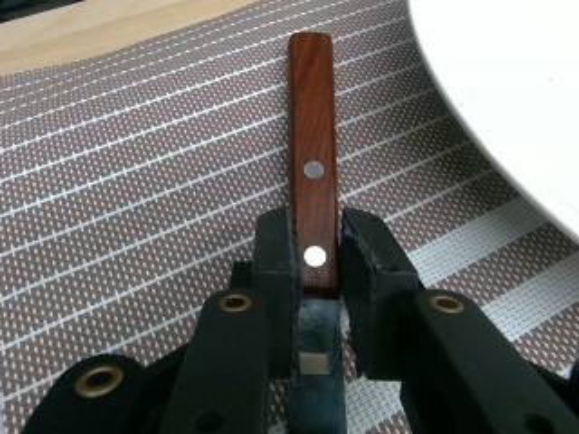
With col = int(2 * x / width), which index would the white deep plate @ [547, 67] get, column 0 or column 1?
column 1
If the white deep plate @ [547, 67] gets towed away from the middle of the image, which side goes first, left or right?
right
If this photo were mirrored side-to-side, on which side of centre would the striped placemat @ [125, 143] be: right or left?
right
